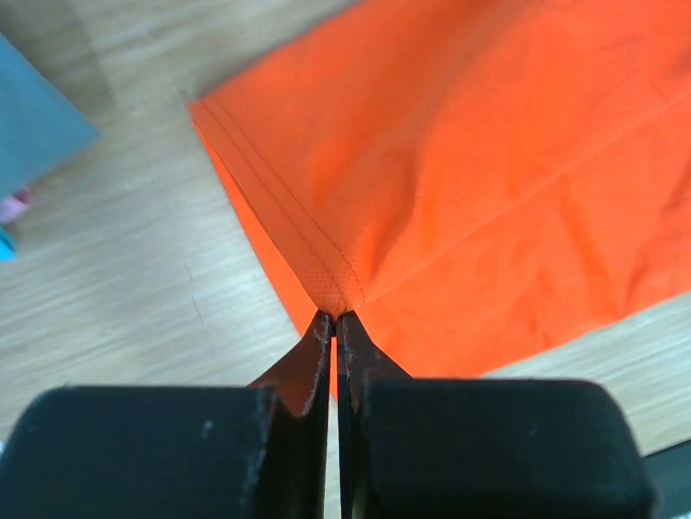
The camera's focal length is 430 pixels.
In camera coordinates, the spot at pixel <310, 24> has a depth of 9 inches.
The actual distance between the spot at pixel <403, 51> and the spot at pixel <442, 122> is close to 2 inches.
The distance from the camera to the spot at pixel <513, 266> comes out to 12 inches.
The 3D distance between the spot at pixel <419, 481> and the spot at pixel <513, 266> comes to 12 inches.
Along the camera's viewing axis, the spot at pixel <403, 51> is 10 inches out.
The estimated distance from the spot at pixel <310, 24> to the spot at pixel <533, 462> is 10 inches.
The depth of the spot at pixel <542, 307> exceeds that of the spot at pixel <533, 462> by 12 inches.
